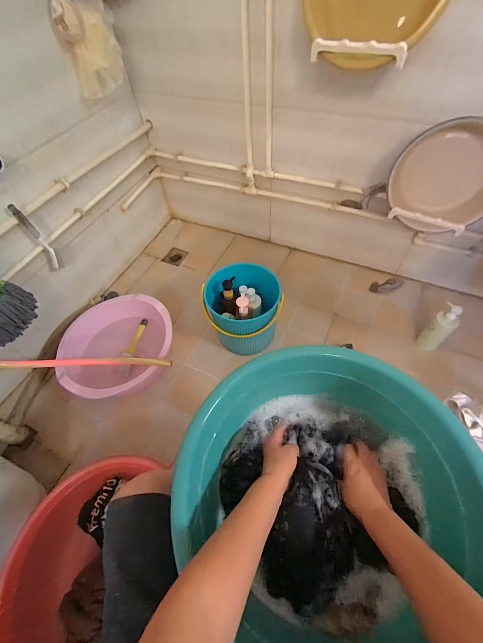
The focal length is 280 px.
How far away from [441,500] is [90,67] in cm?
140.1

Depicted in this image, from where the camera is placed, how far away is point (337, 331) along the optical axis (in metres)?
1.108

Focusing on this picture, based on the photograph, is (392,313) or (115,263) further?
(115,263)

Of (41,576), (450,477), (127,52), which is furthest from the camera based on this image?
(127,52)

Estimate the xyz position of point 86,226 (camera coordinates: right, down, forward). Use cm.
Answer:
(-61.0, -37.3, 111.6)

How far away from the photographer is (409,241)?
1.090m

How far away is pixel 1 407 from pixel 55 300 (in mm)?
417

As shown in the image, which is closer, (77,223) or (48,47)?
(48,47)

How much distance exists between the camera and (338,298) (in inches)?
49.67

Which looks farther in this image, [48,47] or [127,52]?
[127,52]

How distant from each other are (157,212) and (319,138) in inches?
33.86

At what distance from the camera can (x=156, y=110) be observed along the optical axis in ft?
3.830

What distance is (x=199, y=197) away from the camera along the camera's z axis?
1.381m

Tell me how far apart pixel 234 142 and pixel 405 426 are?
1090mm

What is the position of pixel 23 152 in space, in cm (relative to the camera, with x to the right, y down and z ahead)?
(-65.0, -50.6, 84.6)

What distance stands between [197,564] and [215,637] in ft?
0.192

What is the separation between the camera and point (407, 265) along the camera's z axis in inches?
47.26

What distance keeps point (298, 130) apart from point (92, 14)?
0.686m

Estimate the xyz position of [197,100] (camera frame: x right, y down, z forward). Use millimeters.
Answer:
(-161, -812, 1040)

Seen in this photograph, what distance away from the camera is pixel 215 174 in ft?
4.048

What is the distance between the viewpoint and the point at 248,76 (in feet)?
2.937

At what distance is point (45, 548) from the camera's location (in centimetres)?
67.8

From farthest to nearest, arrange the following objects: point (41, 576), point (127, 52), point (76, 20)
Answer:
point (127, 52)
point (76, 20)
point (41, 576)
